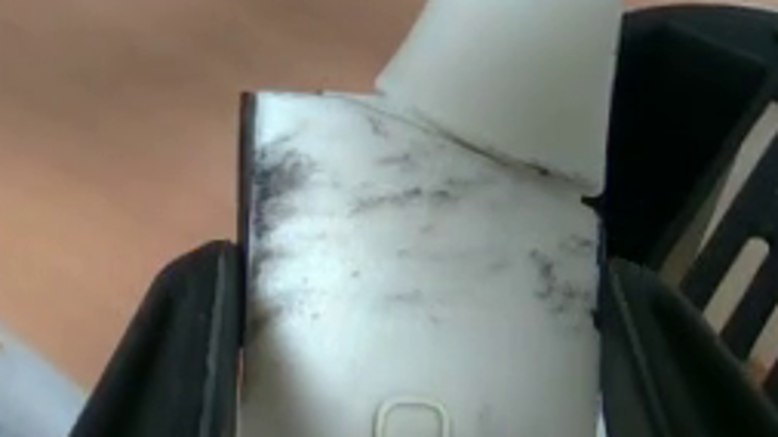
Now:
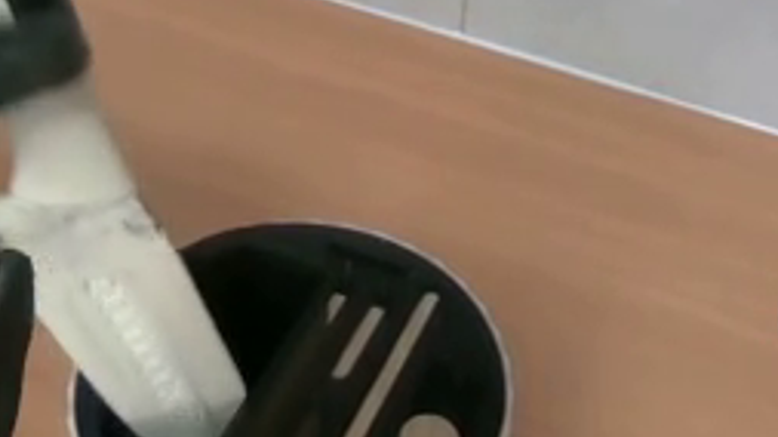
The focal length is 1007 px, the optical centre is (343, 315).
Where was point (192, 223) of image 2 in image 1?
hidden
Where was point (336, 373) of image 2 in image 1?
out of view
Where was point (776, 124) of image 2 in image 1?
out of view
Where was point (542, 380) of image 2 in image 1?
out of view
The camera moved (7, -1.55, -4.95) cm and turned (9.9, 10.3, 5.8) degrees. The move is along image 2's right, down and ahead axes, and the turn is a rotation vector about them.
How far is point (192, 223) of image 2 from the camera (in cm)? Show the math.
In image 1: hidden, so can't triangulate
Depth ≈ 67.7 cm
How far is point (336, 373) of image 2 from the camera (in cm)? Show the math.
In image 1: out of view, so can't triangulate
Depth ≈ 33.0 cm
